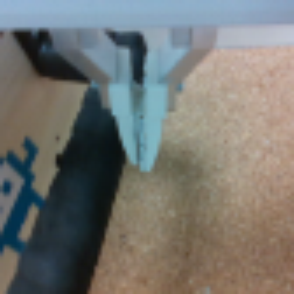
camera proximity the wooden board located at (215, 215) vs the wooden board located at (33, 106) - the wooden board located at (33, 106)
